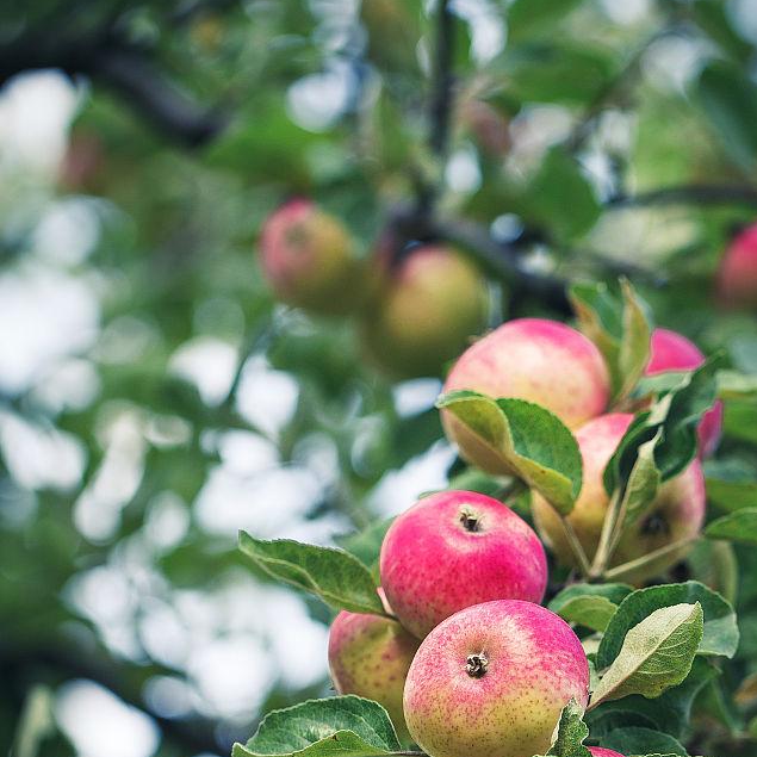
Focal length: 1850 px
camera depth of the apple at (494, 686) (millimeters):
646
camera proximity pixel (441, 694) vs pixel (756, 603):
pixel (441, 694)
distance camera to pixel (404, 593) (millimeters):
715
lens-to-pixel (361, 663) distance (millimeters):
751
